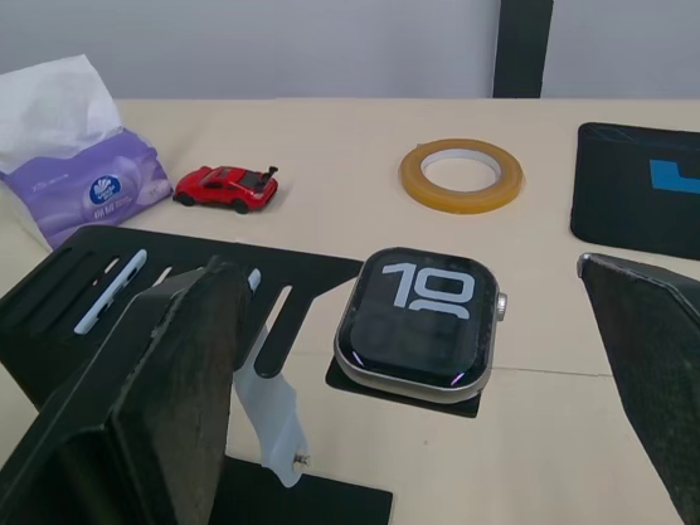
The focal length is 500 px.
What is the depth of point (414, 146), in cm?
53.1
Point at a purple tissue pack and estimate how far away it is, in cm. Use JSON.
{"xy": [74, 173], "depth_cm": 42.1}
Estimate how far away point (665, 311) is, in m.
0.07
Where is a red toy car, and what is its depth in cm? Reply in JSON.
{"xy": [225, 188], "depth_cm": 45.6}
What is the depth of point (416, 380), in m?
0.10
